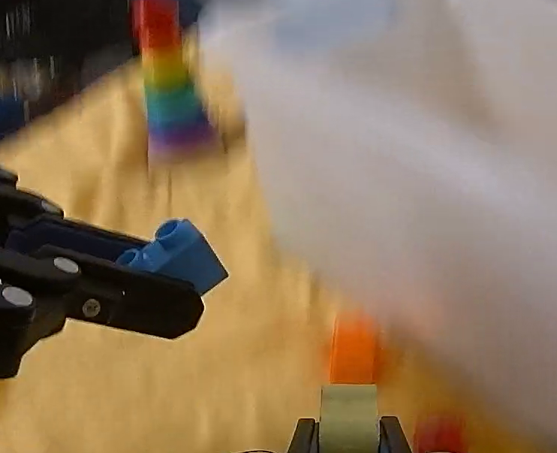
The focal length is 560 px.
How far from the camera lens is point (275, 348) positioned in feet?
0.867

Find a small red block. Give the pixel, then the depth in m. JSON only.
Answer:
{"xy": [440, 433], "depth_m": 0.203}

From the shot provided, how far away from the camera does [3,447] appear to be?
0.780 ft

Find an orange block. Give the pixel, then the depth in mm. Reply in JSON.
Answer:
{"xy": [353, 349], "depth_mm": 245}

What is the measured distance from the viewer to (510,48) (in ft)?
0.967

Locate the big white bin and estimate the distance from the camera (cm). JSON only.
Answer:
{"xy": [541, 218], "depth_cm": 12.7}

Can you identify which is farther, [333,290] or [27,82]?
[27,82]

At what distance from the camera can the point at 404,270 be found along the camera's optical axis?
0.219 meters

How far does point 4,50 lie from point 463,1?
3.073ft

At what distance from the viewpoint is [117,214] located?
14.18 inches

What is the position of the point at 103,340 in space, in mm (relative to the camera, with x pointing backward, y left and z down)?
(-281, 93, 57)

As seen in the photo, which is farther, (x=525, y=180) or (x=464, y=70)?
(x=464, y=70)

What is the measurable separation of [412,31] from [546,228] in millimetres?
230

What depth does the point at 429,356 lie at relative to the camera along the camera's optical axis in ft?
0.782

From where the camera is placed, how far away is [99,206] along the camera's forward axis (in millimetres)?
367

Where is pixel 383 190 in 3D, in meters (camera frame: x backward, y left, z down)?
(-0.200, -0.038, -0.013)

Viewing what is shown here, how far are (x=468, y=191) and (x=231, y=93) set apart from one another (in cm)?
34.5

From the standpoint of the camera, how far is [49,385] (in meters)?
0.263

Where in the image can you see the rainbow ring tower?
(170, 86)

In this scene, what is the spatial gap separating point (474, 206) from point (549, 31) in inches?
6.76

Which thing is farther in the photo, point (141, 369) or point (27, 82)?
point (27, 82)
